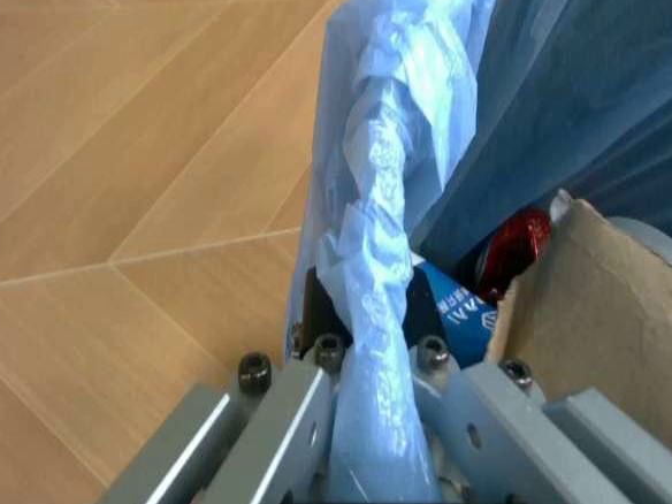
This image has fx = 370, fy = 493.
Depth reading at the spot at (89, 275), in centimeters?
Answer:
Approximately 47.0 centimetres.
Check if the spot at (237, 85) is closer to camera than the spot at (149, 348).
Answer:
nope
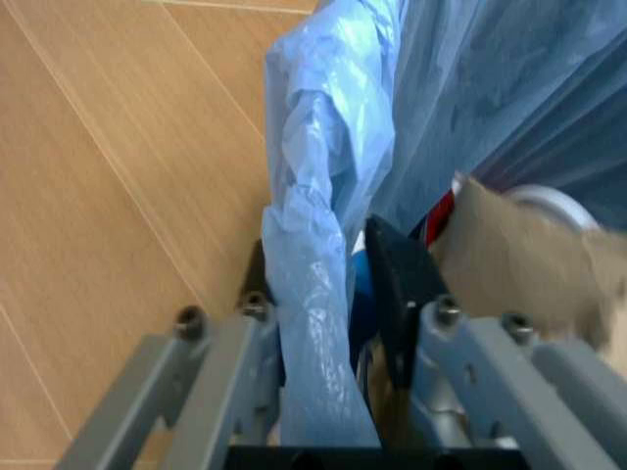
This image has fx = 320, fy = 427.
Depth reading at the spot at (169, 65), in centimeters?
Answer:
Approximately 39.0 centimetres.
